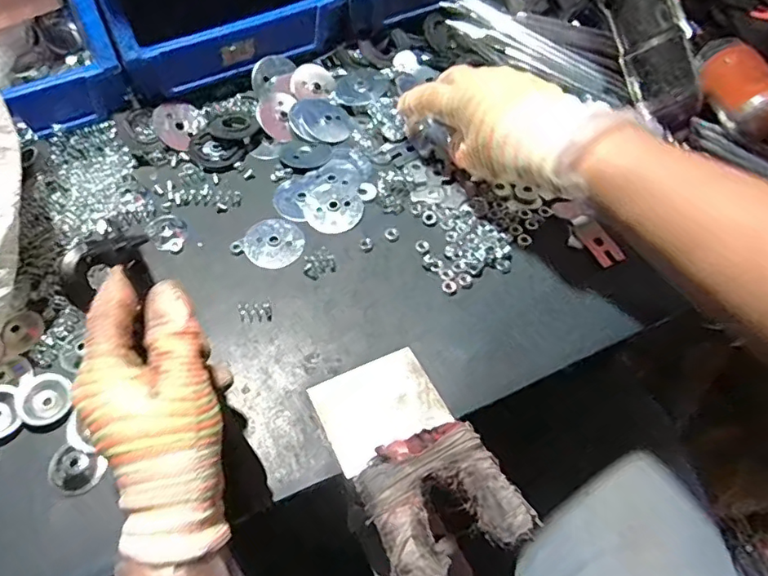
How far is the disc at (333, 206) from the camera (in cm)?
41.6
